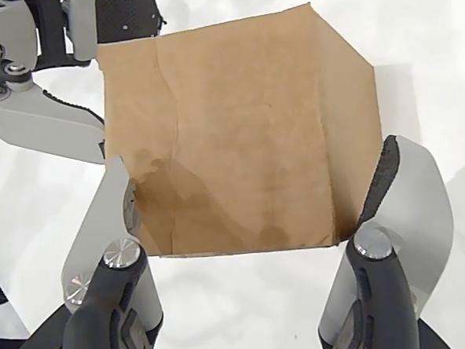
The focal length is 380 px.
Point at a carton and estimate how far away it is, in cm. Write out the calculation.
Location: (237, 130)
Edge pixels: (231, 21), (254, 252)
Span in the image = sqrt((254 - 231)^2 + (252 - 21)^2) = 232 px
Actual span ≈ 7.3 cm
Depth = focal length * actual span / span in the image = 380 * 7.3 / 232 = 12.0 cm
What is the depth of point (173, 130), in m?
0.118
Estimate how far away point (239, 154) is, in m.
0.114
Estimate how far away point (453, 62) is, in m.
0.171
